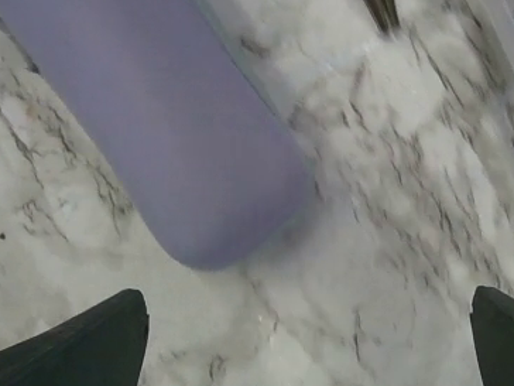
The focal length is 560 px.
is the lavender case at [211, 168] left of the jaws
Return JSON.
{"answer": true}
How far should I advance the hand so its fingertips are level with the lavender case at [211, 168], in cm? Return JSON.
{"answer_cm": 6.6}
